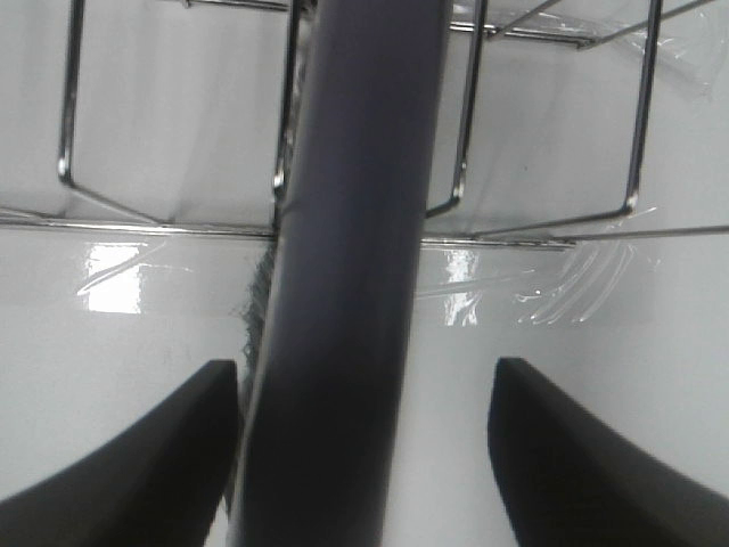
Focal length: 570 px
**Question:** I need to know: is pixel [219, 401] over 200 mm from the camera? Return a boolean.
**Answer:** false

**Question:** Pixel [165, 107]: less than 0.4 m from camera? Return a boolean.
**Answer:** true

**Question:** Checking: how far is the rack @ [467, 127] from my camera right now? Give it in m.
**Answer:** around 0.206 m

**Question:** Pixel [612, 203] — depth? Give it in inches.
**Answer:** around 8.5 in

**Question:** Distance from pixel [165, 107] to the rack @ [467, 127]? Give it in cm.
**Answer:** around 10.5 cm

